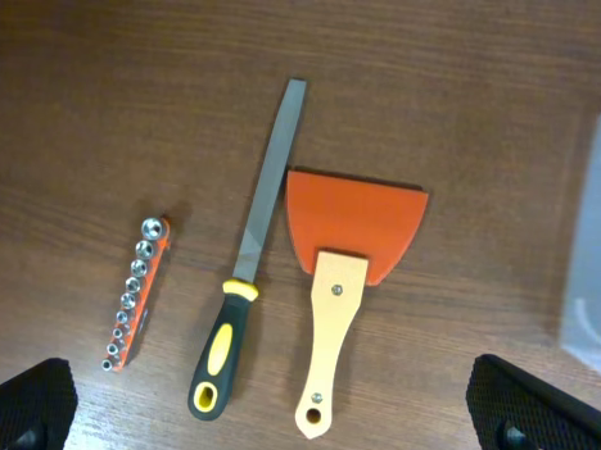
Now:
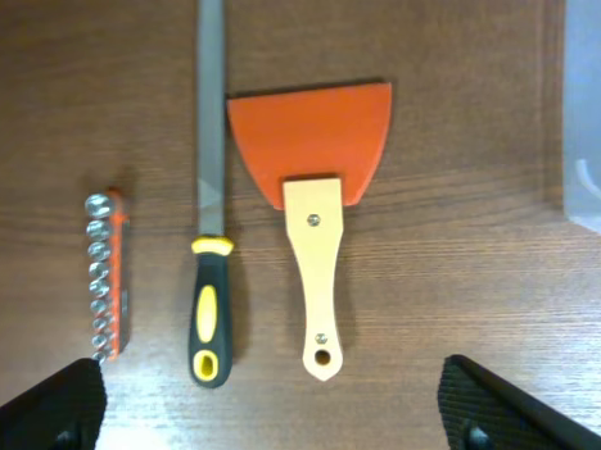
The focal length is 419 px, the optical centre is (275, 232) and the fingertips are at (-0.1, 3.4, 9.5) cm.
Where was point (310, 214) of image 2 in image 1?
[335, 284]
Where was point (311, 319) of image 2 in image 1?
[312, 378]
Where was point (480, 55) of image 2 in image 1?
[505, 190]
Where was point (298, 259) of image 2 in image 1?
[314, 321]
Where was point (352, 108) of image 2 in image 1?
[391, 205]
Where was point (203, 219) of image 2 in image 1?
[239, 264]
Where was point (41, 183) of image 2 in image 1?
[102, 196]
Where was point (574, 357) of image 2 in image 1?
out of view
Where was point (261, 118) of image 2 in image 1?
[312, 192]
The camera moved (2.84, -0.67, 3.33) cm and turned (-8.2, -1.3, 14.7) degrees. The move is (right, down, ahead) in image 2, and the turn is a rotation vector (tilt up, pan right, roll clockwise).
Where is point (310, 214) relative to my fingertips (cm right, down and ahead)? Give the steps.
Same point in image 1: (335, 284)
Lens distortion: small
With the camera's turn undone = (335, 284) rotated by (8.2, 1.3, -14.7) degrees = (348, 206)
Parallax in x = 348 - 310 = 38 px
Pixels from centre = 348 - 275 = 73 px
Depth = (focal length * move right - pixels from centre * move ahead) / parallax = (419 * 2.84 - 73 * 3.33) / 38 = (1189.96 - 243.09) / 38 = 946.87 / 38 = 24.9 cm
Right of the camera = (x - centre x) * depth / focal length = (310 - 275) * 24.9 / 419 = 2.1 cm
Down from the camera = (y - centre y) * depth / focal length = (214 - 232) * 24.9 / 419 = -1.1 cm
From the fingertips = (right, down, depth) - fingertips = (2.1, -1.1, 24.9) - (-0.1, 3.4, 9.5) = (2.2, -4.5, 15.4) cm
Between the fingers? no
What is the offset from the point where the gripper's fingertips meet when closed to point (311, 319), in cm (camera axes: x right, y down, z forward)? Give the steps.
Same point in image 1: (312, 378)
Lens distortion: small
With the camera's turn undone = (312, 378) rotated by (8.2, 1.3, -14.7) degrees = (347, 300)
Parallax in x = 347 - 311 = 36 px
Pixels from centre = 347 - 275 = 72 px
Depth = (focal length * move right - pixels from centre * move ahead) / parallax = (419 * 2.84 - 72 * 3.33) / 36 = (1189.96 - 239.76) / 36 = 950.2 / 36 = 26.4 cm
Right of the camera = (x - centre x) * depth / focal length = (311 - 275) * 26.4 / 419 = 2.3 cm
Down from the camera = (y - centre y) * depth / focal length = (319 - 232) * 26.4 / 419 = 5.5 cm
From the fingertips = (right, down, depth) - fingertips = (2.3, 5.5, 26.4) - (-0.1, 3.4, 9.5) = (2.4, 2.1, 16.9) cm
Between the fingers? no
